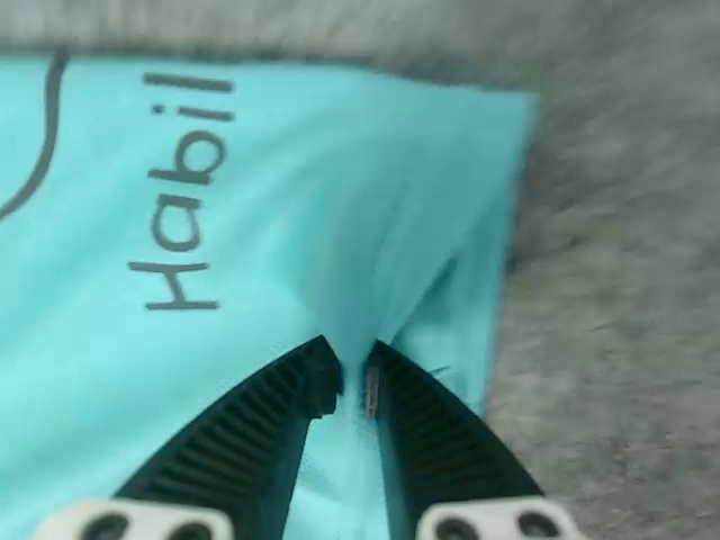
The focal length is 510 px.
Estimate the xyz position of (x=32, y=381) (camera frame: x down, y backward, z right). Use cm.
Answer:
(3.1, -14.0, -9.3)

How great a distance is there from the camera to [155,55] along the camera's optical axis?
0.360 feet

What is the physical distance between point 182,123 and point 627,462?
157 mm

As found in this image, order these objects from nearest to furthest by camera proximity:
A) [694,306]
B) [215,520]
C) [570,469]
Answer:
[215,520], [694,306], [570,469]

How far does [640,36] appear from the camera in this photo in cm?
10.7

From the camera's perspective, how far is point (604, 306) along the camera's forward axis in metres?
0.13

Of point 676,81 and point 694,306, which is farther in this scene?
point 694,306

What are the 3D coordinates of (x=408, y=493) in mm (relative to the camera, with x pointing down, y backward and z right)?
(36, -82, 6)

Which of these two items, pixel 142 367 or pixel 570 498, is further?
pixel 570 498

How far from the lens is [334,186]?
0.12m

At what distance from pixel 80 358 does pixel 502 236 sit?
0.12 m

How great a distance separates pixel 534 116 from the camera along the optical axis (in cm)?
11.5

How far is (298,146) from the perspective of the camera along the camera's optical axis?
11.4 cm

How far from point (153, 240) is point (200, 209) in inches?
0.58

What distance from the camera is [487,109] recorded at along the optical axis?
0.363 ft

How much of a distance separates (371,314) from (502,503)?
0.06 meters

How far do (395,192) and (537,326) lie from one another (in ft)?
0.18

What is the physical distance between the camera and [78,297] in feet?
0.43

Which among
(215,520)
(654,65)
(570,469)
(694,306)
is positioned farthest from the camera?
(570,469)

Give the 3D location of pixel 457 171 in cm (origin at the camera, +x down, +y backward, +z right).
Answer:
(-2.2, -11.4, 1.9)

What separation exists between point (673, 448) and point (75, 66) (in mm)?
187

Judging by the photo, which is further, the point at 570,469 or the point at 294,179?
the point at 570,469

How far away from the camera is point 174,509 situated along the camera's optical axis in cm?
7.3
